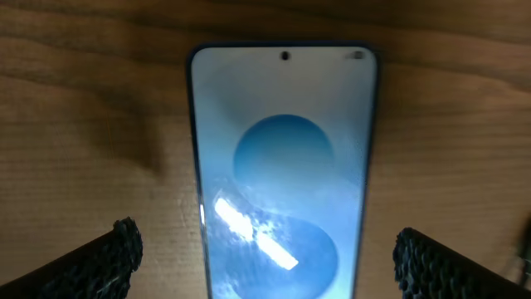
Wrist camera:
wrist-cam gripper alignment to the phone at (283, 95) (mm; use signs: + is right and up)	(+7, +44)
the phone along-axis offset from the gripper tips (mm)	38
